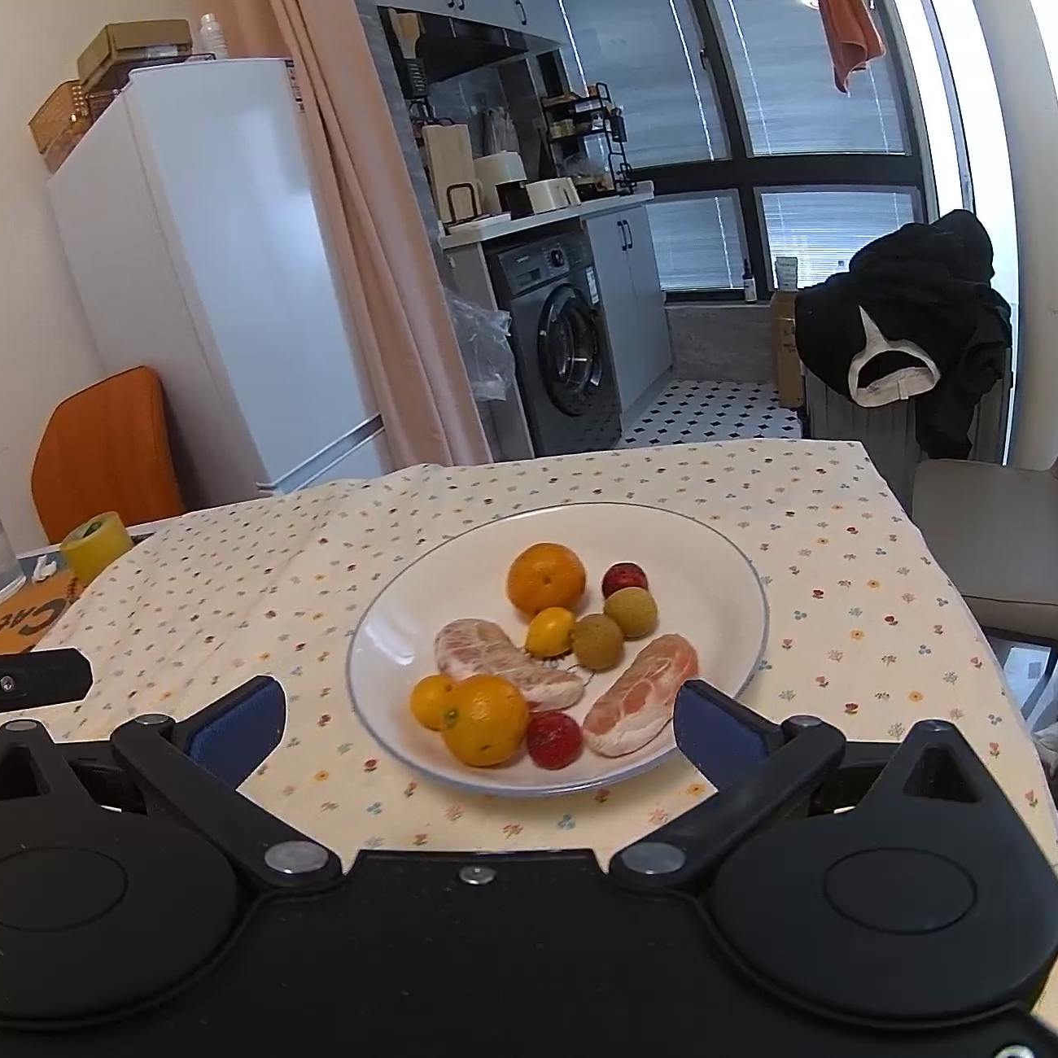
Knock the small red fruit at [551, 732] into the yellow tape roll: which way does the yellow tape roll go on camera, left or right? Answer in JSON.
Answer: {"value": "left"}
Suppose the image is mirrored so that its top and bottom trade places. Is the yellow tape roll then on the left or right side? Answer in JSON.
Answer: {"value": "left"}
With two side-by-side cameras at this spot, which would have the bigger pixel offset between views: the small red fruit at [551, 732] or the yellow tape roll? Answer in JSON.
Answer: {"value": "the small red fruit"}
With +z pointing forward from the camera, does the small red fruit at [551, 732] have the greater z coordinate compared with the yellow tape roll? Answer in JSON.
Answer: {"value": "no"}
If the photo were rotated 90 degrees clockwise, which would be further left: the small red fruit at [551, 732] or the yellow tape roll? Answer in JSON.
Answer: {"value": "the small red fruit"}
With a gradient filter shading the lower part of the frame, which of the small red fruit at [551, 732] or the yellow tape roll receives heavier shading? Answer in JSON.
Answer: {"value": "the small red fruit"}
